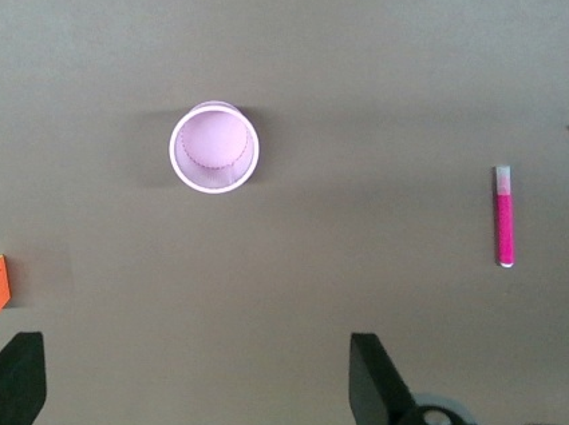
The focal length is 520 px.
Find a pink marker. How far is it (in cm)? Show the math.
Location: (504, 174)
Edges: (502, 166), (506, 266)
Size in the image = sqrt((506 - 502)**2 + (266 - 166)**2) = 100 px
Physical size ~ 13.0 cm
Depth = focal length * physical size / size in the image = 520 * 13.0 / 100 = 67.6 cm
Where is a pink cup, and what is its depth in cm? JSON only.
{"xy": [213, 140], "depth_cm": 60.7}
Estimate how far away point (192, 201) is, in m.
0.633
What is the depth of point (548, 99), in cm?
62.0
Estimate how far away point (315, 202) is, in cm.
63.8
